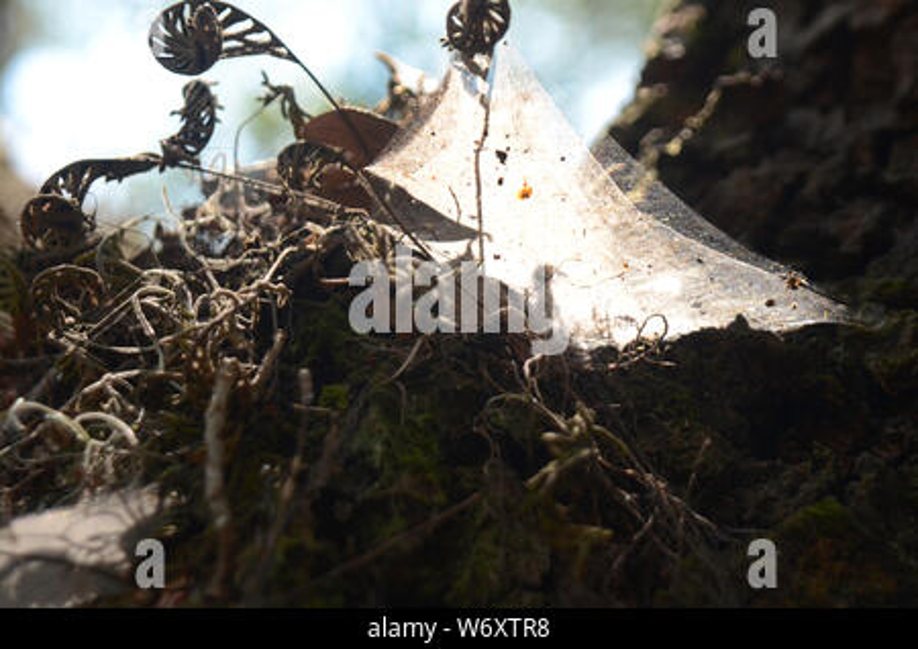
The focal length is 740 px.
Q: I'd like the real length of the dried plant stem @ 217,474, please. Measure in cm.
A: 5.5
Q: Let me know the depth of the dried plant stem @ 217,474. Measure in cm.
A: 17.0
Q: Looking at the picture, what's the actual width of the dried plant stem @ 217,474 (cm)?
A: 0.4
